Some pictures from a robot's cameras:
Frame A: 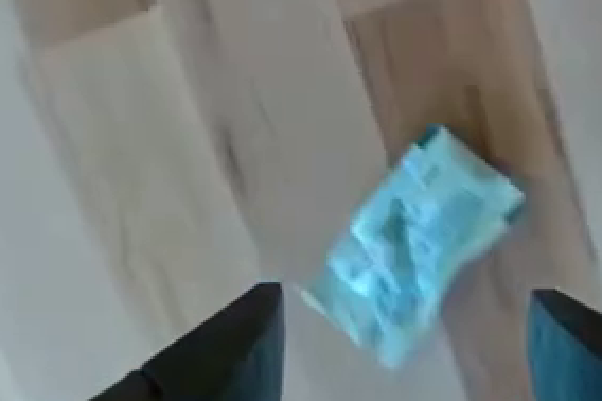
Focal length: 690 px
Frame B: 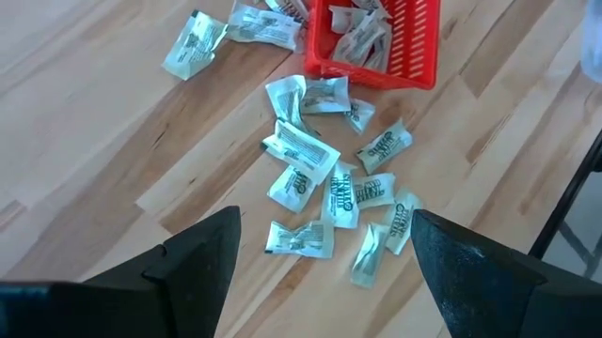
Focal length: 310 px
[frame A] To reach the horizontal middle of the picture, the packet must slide left.
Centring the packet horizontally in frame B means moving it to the left.
